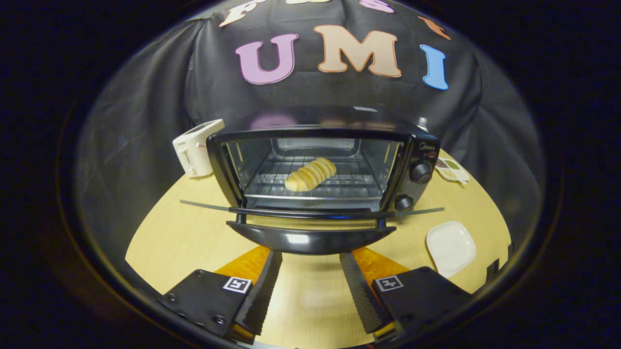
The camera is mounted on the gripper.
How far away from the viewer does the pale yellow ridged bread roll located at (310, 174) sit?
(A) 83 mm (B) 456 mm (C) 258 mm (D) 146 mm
C
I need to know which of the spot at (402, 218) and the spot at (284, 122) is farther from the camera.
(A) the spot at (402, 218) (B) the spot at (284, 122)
A
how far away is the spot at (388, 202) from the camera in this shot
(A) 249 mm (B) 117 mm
A
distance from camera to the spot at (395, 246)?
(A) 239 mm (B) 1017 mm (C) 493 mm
A
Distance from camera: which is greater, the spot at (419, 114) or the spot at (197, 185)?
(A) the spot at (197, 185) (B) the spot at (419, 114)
B
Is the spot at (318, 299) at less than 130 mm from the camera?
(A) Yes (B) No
B
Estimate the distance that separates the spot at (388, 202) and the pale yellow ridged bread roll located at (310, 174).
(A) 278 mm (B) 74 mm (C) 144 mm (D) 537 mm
C
